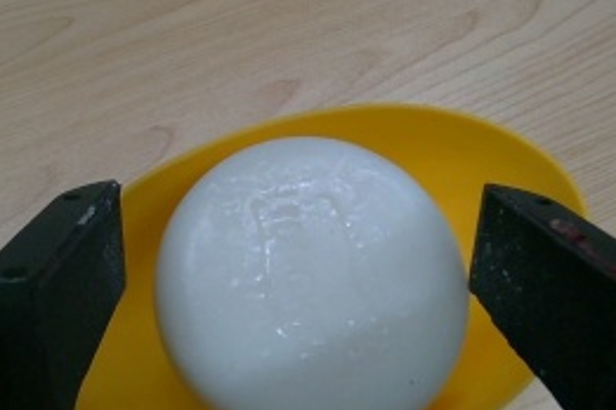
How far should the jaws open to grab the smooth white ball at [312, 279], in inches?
About 2.4 in
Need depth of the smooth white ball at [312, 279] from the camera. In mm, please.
About 98 mm
